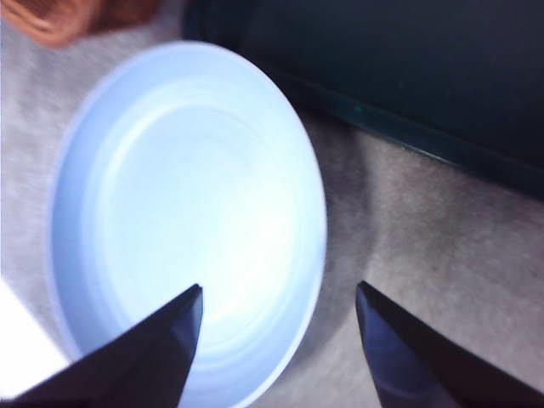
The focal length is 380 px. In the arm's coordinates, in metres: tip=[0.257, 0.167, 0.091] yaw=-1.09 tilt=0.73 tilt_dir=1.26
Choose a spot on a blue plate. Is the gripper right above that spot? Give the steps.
Blue plate: at (103, 127)
Going straight down, the gripper lands at: (352, 282)
Error right in the picture ≈ -0.148 m
Error up in the picture ≈ 0.088 m
Picture right, in the arm's axes = (cos(yaw), sin(yaw)) = (cos(-1.09), sin(-1.09)) = (0.462, -0.887)
Picture up, in the arm's axes = (-sin(yaw), cos(yaw)) = (0.887, 0.462)
Move = error right * picture right + error up * picture up = -0.148 * (0.462, -0.887) + 0.088 * (0.887, 0.462) = (0.010, 0.172) m
New position = tip + move = (0.257, 0.167) + (0.010, 0.172) = (0.267, 0.339) m
Distance to move = sqrt(0.010^2 + 0.172^2) = 0.172 m
Lined up (within 0.02 m)? 0.172 >= 0.02, so no
